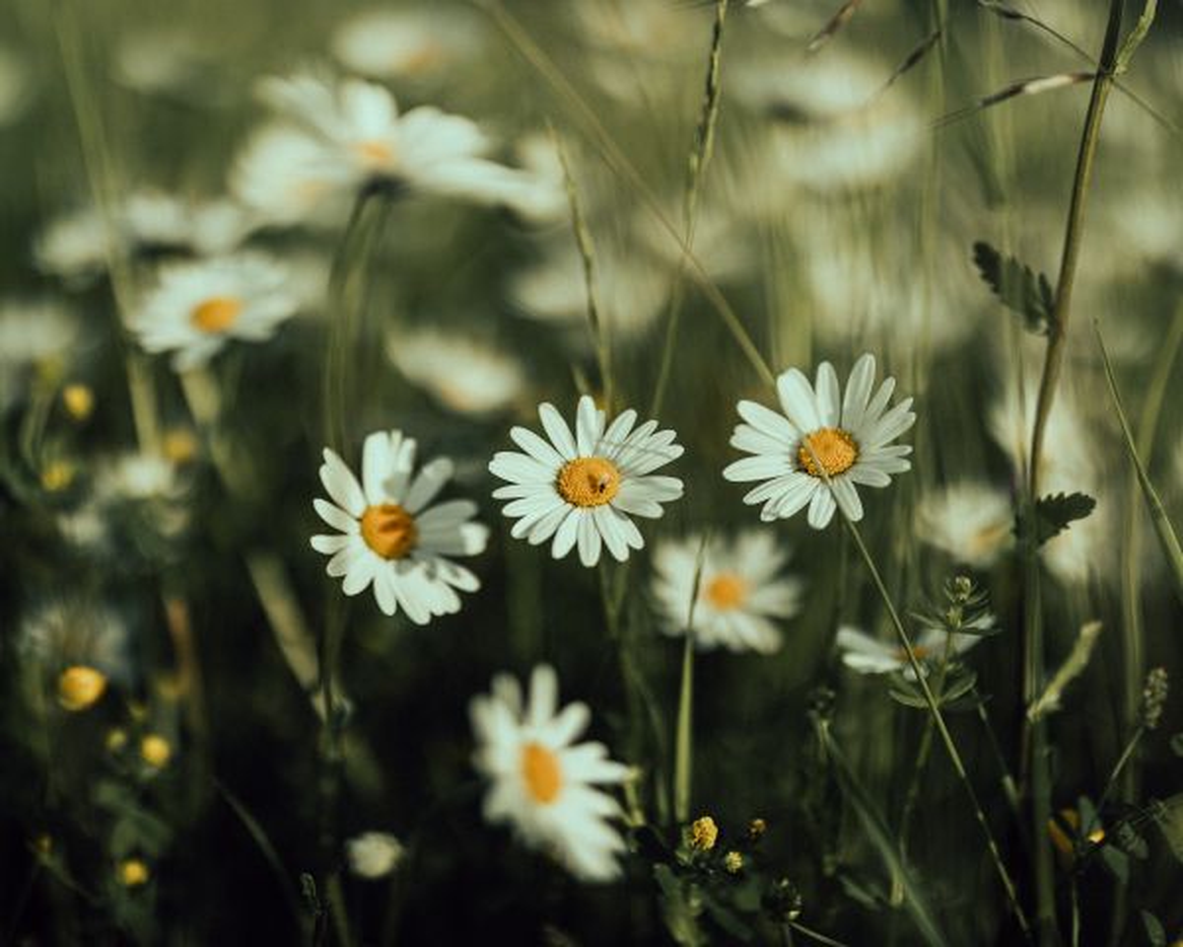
In camera coordinates, point (403, 535) has a depth of 28.3 cm.
The range offset of the out-of-focus daisy at (379, 143) beyond point (846, 454) is 6.8 cm.
The distance between the lens and point (1134, 342) is 40.3 cm.
In camera coordinates, point (71, 545) has a depth of 34.1 cm.
The real-world distance between the out-of-focus daisy at (379, 143) and point (71, 545) is approximately 9.3 cm.
